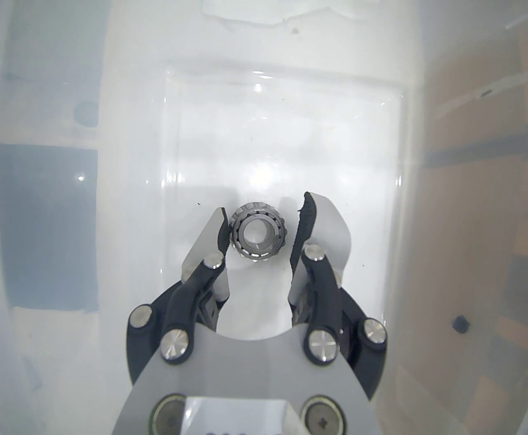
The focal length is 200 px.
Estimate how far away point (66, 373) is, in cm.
13.5
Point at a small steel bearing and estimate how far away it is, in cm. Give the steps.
Pixel: (257, 227)
Opposite edges: (255, 202), (261, 259)
Span in the image = √((261 - 255)² + (259 - 202)²) = 57 px
Physical span ≈ 3.5 cm
Distance = focal length × physical span / span in the image = 200 × 3.5 / 57 = 12.3 cm
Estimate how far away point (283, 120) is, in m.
0.133
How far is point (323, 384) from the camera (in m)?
0.049
